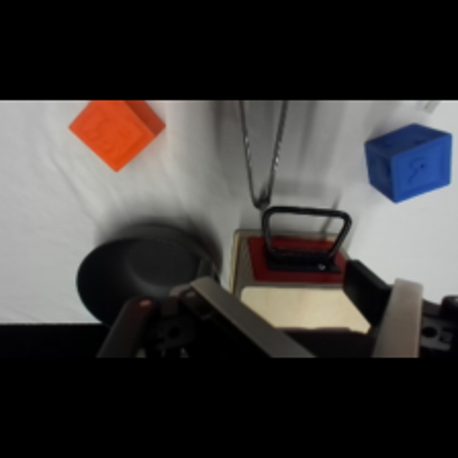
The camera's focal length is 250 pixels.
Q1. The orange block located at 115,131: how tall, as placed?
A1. 0.05 metres.

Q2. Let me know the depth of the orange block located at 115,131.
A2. 0.23 metres.

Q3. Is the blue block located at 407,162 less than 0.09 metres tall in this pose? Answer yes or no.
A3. Yes.

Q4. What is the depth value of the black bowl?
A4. 0.36 metres.

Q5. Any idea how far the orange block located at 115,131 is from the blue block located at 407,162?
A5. 0.29 metres.

